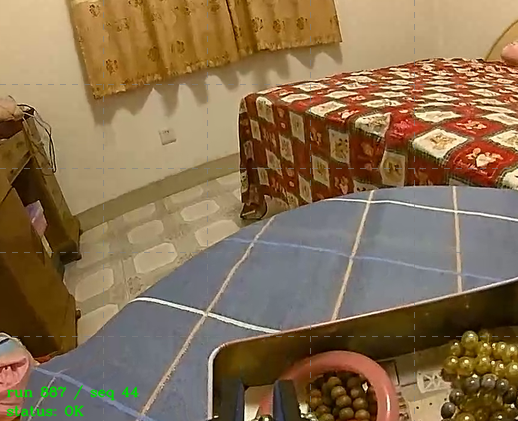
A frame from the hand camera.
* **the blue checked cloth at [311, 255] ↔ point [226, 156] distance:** 2022 mm
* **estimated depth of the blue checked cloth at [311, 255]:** 304 mm
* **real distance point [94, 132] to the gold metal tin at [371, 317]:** 2042 mm
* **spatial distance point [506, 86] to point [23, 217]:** 1671 mm
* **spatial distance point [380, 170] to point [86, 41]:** 1682 mm
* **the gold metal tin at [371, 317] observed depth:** 181 mm
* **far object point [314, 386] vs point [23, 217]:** point [23, 217]
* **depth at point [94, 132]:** 1905 mm
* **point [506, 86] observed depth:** 1023 mm
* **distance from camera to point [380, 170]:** 714 mm
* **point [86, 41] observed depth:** 1650 mm
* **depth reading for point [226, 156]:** 2277 mm
